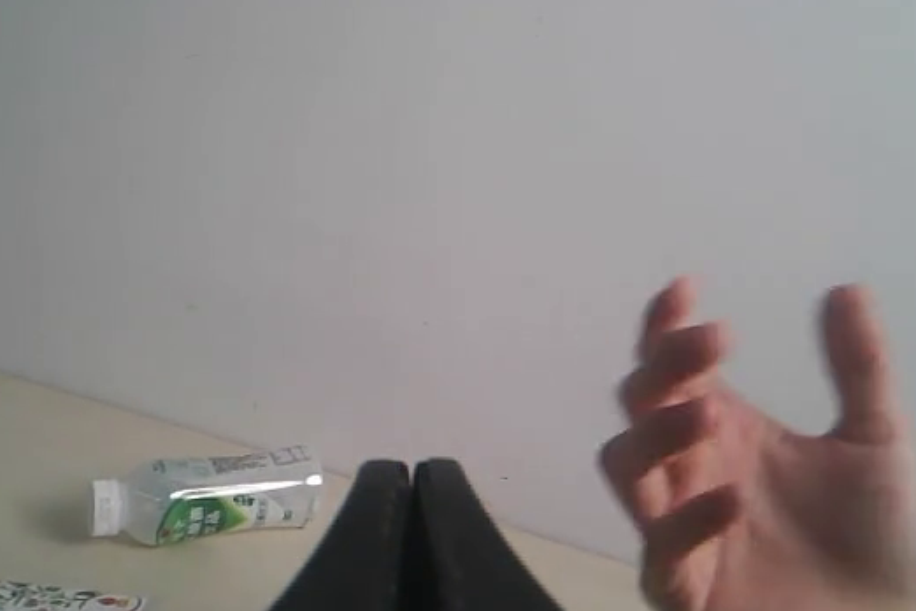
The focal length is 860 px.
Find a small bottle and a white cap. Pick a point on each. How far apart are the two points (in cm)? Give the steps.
Small bottle: pixel (172, 501), depth ≈ 63.6 cm
White cap: pixel (106, 513), depth ≈ 63.1 cm
Offset across the image ≈ 4.7 cm
Depth offset = 63.6 − 63.1 = 0.5 cm
Total distance = √(offset across the image² + depth offset²) = √(4.7² + 0.5²) = 4.7 cm
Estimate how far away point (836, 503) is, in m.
0.263
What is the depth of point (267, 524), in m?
0.686
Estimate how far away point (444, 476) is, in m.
0.111
